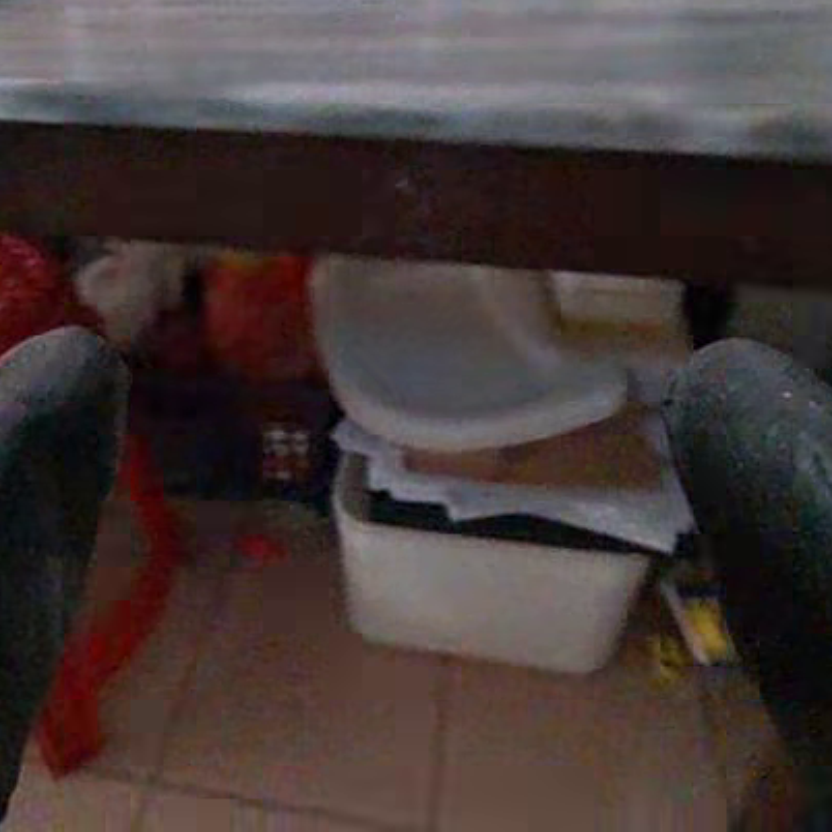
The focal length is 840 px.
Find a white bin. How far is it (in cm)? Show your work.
Pixel: (551, 609)
Edge pixels: (341, 540), (619, 636)
Span in the image = sqrt((619 - 341)**2 + (636 - 540)**2) = 294 px
Actual span ~ 29.3 cm
Distance from the camera = focal length * actual span / span in the image = 840 * 29.3 / 294 = 83.7 cm
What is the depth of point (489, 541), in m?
0.780
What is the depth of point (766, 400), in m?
0.081
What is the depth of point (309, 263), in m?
0.977
